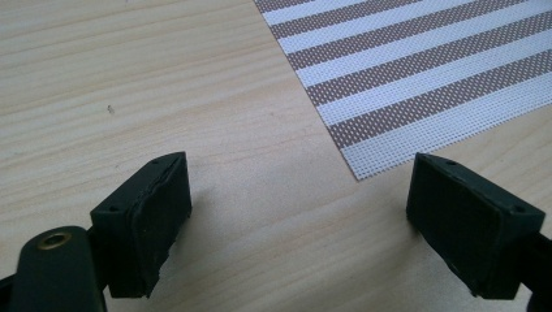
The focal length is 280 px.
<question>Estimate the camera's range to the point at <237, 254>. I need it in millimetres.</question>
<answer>95</answer>
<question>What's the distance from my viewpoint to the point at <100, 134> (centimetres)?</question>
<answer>11.7</answer>
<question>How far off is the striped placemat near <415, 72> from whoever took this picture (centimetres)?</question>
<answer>13.4</answer>
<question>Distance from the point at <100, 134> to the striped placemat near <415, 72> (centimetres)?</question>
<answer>14.4</answer>
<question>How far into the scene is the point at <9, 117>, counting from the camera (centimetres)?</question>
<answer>12.1</answer>
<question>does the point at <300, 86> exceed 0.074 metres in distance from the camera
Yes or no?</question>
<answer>yes</answer>
